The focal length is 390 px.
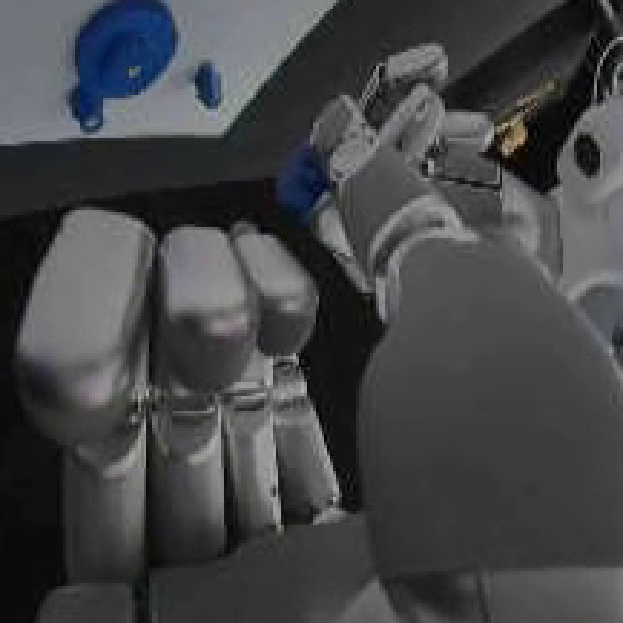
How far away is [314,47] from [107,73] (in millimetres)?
193

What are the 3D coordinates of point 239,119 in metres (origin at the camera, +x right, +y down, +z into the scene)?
(-0.072, -0.149, 0.356)

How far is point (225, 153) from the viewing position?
1.324ft

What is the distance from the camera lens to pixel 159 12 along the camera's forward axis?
0.568 ft

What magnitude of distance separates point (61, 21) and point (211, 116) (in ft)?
0.556

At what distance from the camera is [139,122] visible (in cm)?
26.2

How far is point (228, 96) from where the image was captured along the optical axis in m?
0.300

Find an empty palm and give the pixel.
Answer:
[216,469]

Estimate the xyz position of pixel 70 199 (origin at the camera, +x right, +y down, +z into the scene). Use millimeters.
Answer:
(-205, -74, 288)

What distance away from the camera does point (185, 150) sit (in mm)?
350

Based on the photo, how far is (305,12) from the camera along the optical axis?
0.832ft

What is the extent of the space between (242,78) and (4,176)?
0.626 ft

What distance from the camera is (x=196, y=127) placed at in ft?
1.034

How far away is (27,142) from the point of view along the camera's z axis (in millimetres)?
201
